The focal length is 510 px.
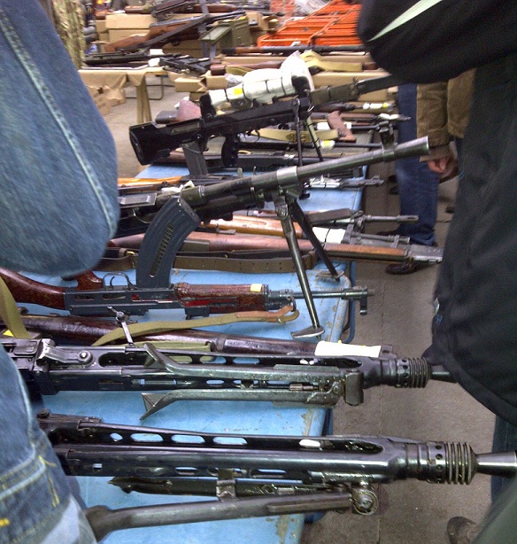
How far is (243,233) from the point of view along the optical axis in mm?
2018

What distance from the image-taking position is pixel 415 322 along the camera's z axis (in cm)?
287

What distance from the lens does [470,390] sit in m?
0.96

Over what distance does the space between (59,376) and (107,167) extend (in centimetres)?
91

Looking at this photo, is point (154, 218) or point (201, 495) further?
point (154, 218)

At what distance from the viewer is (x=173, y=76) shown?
3.67 meters

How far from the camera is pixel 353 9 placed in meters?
4.65

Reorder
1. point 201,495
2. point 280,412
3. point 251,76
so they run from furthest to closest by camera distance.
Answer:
1. point 251,76
2. point 280,412
3. point 201,495

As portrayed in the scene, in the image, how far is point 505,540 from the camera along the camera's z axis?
377 mm

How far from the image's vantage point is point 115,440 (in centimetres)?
103

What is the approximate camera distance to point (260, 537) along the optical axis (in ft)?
3.08

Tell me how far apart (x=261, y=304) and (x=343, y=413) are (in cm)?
98

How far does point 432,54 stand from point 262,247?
3.53ft

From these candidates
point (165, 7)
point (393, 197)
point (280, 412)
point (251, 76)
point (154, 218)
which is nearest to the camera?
point (280, 412)

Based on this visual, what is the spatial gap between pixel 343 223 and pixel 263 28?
3.48 metres

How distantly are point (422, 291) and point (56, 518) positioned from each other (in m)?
2.89

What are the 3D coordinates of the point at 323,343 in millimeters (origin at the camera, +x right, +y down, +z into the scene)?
(165, 180, 1289)

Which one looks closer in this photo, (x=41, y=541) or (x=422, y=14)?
(x=41, y=541)

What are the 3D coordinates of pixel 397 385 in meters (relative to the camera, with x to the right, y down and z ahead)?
(0.31, 0.25, 1.13)

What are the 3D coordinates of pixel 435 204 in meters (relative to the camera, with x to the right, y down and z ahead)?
(1.08, -0.41, 3.11)

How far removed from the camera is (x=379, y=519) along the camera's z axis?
6.08ft

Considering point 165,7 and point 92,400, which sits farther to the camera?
point 165,7

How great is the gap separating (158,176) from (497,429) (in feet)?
6.72
